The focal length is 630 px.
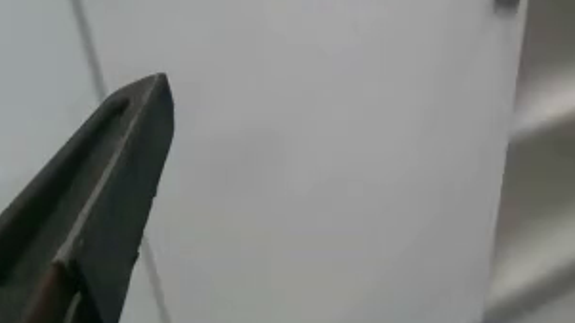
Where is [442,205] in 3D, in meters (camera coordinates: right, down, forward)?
(0.173, 0.048, 0.684)

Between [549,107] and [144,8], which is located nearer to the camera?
[144,8]

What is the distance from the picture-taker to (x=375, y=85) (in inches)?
21.73

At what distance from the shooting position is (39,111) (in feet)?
1.460

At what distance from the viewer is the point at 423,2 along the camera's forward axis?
0.522 meters

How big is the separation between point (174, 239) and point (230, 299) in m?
0.104

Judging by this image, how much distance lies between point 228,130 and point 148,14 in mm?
119

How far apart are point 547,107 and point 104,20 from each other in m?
0.542

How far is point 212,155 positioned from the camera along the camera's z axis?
20.56 inches

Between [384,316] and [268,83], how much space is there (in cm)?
37.3

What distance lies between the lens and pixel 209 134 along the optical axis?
20.06 inches

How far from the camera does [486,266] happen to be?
0.790 m

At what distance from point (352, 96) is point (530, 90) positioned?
34.1cm

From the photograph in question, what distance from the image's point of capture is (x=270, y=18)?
47.3cm

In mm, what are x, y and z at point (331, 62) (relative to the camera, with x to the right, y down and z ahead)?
(38, -84, 518)

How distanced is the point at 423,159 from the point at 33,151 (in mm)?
358

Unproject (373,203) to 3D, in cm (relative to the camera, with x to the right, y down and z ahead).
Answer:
(8.9, 4.2, 63.4)

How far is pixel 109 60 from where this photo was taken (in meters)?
0.443

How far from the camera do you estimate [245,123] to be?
51.7 centimetres
